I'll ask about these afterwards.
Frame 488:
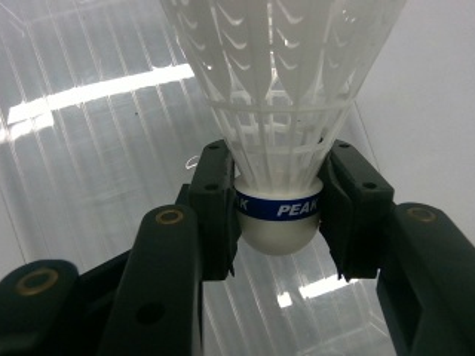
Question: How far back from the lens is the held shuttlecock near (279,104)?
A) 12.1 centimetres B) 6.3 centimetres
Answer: B

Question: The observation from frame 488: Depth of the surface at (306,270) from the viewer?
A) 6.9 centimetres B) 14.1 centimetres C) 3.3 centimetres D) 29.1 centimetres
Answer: B

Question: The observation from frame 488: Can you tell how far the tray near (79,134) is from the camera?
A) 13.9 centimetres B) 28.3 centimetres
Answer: A

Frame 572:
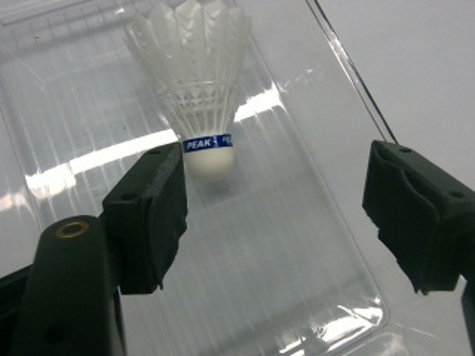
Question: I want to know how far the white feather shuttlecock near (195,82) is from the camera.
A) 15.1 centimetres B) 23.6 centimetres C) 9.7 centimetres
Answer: A

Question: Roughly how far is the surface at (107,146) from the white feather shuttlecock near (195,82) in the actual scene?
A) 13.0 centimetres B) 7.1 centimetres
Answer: B

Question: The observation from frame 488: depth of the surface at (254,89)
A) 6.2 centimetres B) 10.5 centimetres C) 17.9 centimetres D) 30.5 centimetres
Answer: A

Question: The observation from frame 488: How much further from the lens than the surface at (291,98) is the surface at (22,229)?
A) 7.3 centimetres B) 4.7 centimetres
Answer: A

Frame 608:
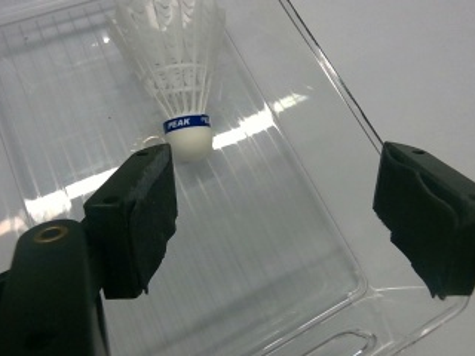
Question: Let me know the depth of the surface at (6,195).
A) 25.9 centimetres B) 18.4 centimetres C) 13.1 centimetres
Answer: B

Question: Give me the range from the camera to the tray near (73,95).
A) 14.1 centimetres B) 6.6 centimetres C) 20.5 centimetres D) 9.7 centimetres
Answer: C

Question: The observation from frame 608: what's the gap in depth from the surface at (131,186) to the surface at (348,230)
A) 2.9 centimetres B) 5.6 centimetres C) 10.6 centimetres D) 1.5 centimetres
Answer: C

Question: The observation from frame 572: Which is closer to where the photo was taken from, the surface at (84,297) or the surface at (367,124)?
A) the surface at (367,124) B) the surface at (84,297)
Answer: B

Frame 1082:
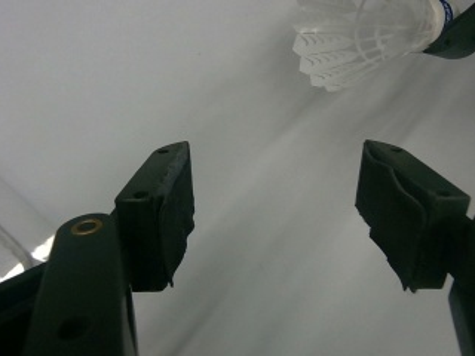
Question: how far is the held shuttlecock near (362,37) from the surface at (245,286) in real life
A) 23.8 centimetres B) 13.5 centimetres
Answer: B

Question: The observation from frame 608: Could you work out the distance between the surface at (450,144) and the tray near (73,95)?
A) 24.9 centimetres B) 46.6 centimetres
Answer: A

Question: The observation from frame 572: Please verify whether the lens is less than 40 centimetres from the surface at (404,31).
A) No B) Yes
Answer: B

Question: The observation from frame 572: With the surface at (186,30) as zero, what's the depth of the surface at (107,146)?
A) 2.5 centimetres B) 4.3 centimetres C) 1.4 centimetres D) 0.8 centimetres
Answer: B

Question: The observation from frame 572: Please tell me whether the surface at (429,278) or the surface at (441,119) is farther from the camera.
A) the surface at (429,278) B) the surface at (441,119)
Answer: B

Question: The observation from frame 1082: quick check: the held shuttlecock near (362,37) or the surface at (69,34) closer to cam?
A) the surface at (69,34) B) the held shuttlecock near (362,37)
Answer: B

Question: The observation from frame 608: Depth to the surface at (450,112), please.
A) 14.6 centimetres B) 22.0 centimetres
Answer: B

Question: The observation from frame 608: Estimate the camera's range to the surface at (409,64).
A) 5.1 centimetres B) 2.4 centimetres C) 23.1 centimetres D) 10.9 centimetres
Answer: C

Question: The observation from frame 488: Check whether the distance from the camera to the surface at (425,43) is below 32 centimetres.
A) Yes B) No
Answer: A

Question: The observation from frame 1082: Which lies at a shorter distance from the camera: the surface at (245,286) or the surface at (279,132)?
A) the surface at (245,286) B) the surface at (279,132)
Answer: A

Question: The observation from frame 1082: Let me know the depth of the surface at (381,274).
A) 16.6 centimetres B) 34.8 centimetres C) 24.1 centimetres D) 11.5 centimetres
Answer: A

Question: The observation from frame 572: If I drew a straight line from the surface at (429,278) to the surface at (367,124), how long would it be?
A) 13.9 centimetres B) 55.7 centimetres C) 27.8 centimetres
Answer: A

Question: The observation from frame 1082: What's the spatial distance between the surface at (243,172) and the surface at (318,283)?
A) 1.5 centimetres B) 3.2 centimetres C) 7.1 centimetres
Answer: C

